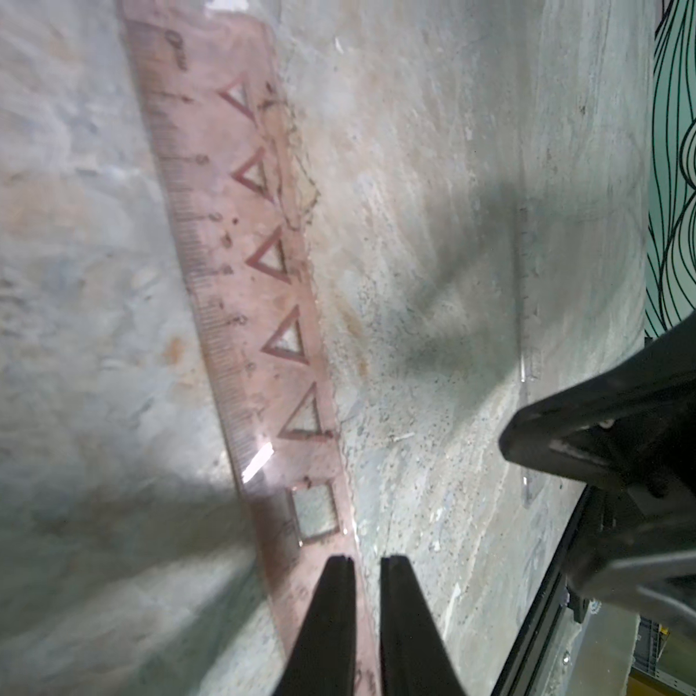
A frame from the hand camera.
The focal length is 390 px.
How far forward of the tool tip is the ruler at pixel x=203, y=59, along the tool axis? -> ~31 millimetres
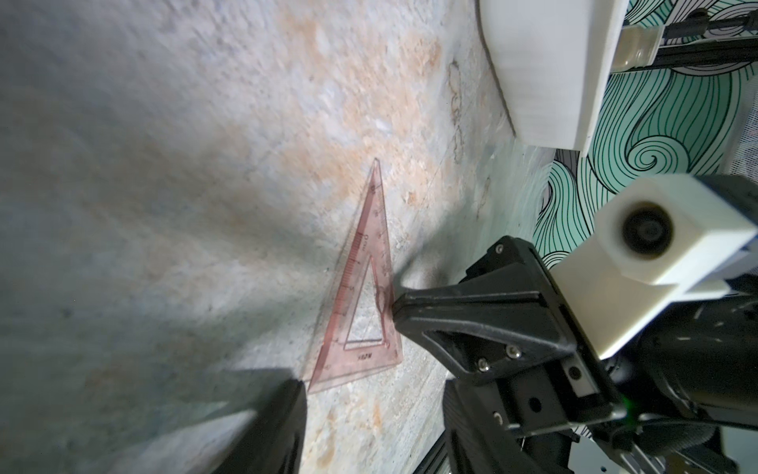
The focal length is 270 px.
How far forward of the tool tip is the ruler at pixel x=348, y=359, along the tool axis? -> ~22 millimetres
